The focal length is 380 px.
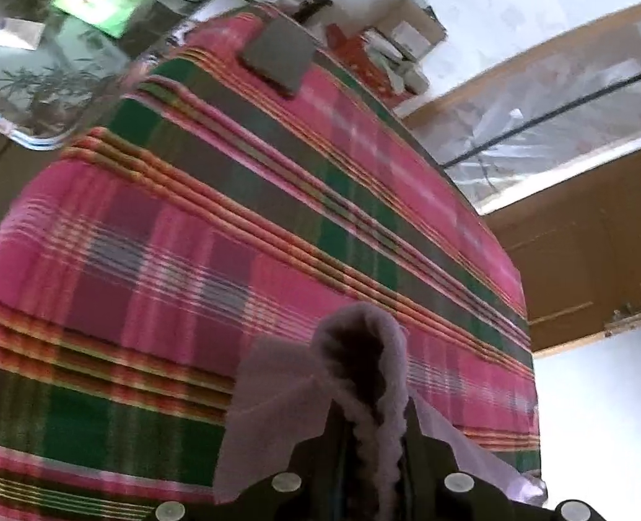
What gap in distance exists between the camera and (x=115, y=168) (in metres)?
0.22

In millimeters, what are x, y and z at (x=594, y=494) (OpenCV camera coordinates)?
(1051, 892, 969)

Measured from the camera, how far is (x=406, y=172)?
21.16 inches

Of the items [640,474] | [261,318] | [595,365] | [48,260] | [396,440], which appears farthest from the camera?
[595,365]

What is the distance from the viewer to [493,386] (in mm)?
492

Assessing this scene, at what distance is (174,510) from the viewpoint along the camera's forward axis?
0.07 meters

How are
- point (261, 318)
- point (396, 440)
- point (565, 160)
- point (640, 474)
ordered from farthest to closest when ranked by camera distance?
point (565, 160) → point (640, 474) → point (261, 318) → point (396, 440)

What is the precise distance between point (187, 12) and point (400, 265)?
0.56m

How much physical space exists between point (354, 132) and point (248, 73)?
0.546ft

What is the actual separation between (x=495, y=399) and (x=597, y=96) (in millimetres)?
1777

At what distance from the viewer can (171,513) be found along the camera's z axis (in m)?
0.07

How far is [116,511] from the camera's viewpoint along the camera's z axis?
0.473 feet

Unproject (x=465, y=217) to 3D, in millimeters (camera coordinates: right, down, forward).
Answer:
(263, -84, 656)

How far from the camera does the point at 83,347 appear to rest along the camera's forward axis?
17.2cm

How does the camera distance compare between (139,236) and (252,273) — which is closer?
(139,236)

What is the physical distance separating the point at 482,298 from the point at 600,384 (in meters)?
1.16

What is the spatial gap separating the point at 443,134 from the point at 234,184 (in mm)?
1819

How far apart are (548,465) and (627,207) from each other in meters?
1.23

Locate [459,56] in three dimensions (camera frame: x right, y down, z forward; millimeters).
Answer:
(499, -811, 1240)

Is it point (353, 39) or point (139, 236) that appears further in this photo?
point (353, 39)

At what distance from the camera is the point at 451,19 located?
3.724 ft

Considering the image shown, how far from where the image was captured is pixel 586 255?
1333 millimetres

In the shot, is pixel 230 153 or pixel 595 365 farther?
pixel 595 365
